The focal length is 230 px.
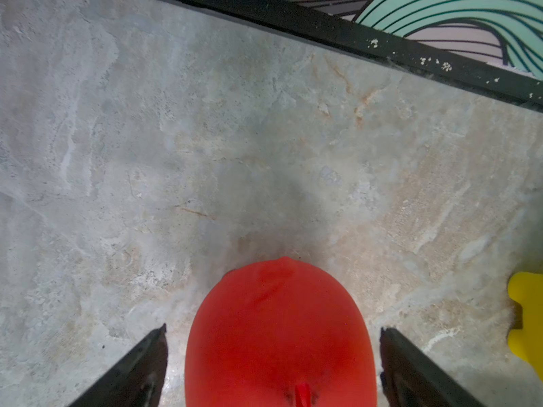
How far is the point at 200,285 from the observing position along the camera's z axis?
17.7cm

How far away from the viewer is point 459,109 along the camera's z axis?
0.666ft

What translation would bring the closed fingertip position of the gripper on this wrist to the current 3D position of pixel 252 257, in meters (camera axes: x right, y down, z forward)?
(-0.016, -0.012, 0.088)

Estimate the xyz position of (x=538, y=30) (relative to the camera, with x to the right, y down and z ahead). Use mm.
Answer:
(221, -134, 190)

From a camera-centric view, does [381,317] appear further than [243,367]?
Yes

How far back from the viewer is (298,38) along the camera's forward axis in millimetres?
189

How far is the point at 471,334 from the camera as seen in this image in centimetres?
20.6

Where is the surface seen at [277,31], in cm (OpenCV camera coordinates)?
(0.5, -13.0, 18.7)

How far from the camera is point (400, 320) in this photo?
198 millimetres

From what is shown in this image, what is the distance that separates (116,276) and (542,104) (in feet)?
1.306

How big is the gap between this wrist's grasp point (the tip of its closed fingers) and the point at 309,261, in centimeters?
9.9

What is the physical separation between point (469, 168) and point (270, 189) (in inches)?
7.10

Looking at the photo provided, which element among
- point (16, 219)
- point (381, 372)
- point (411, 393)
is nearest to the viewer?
point (411, 393)

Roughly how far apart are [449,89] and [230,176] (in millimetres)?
205

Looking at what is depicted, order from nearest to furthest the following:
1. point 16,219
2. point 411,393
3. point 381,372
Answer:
point 411,393 → point 16,219 → point 381,372

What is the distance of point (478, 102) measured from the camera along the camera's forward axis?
205 mm

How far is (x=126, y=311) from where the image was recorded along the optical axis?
0.171 metres

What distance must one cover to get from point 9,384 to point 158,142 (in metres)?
0.198

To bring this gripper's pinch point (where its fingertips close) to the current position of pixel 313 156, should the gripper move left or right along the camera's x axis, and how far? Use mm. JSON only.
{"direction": "right", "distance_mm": 34}

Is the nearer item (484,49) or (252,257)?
(252,257)

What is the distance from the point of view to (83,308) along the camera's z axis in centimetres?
16.8

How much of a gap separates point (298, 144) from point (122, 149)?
0.439 feet

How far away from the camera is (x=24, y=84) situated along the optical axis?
6.48 inches

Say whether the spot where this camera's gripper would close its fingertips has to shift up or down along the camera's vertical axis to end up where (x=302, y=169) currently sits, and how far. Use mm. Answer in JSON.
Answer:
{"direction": "up", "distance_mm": 78}

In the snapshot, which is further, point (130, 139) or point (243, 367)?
point (130, 139)

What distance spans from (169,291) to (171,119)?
0.123 meters

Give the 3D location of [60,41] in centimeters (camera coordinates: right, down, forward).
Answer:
(-15.2, -11.0, 16.7)
